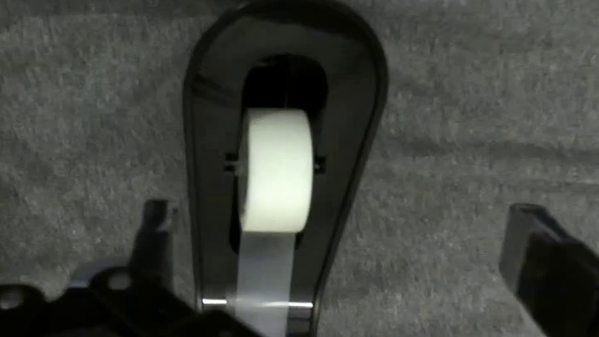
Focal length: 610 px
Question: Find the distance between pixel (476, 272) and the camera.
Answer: About 30.0 cm from the camera.

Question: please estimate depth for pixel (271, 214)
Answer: Maybe 20.3 cm.

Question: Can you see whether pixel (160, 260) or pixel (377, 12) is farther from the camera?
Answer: That would be pixel (377, 12).

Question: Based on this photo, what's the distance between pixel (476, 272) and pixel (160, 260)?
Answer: It comes to 20.9 cm.

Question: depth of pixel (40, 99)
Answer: Roughly 24.1 cm from the viewpoint.

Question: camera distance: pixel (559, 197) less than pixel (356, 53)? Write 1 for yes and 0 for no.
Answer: 0

